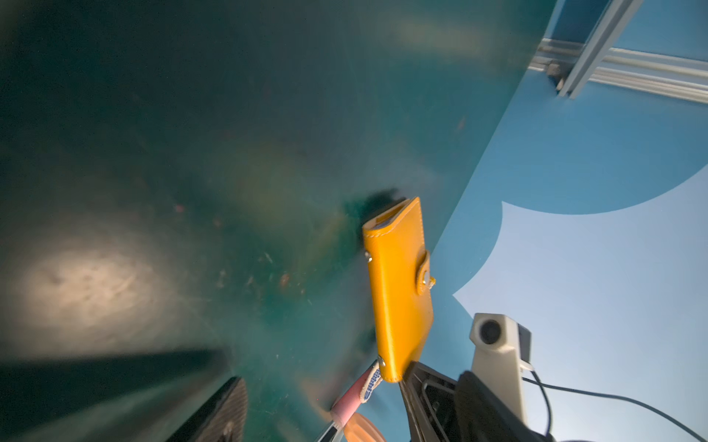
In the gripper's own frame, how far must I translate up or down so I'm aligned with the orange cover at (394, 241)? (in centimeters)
up: 2.5cm

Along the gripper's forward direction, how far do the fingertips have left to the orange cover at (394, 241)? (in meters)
0.066m

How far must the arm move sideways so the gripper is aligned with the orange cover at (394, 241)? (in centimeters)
right: 2.8cm

